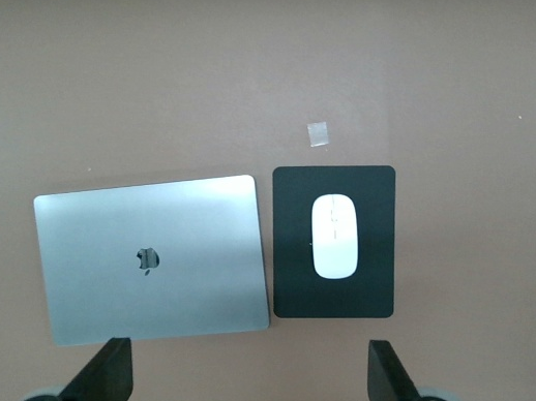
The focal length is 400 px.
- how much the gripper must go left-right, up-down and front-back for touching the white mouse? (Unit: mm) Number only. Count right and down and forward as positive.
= (85, -13, 365)
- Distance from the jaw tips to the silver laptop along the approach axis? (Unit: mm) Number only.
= 373
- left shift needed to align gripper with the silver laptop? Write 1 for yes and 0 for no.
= 1
